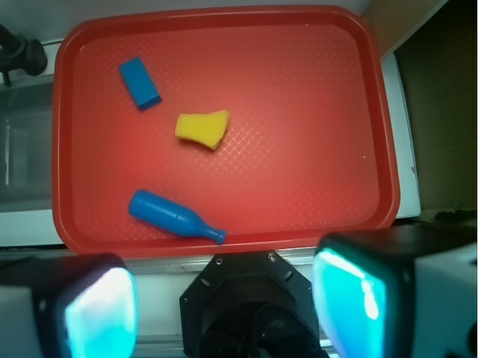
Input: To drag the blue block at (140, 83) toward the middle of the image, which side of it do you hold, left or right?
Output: Right.
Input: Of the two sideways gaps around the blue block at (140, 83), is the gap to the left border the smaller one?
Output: Yes.
